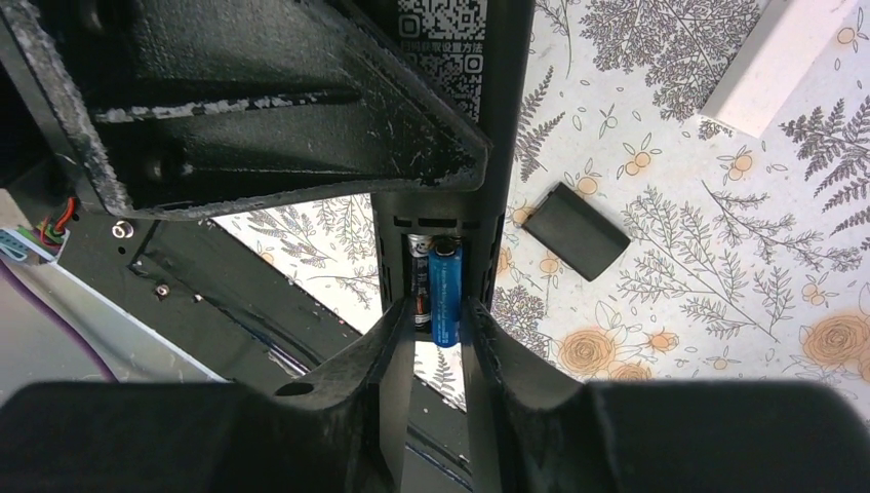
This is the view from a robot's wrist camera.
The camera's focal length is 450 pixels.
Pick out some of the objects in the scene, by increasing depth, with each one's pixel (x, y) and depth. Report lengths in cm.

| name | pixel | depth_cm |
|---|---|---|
| black battery | [420, 245] | 13.6 |
| white box | [789, 36] | 22.6 |
| black battery cover | [582, 237] | 29.5 |

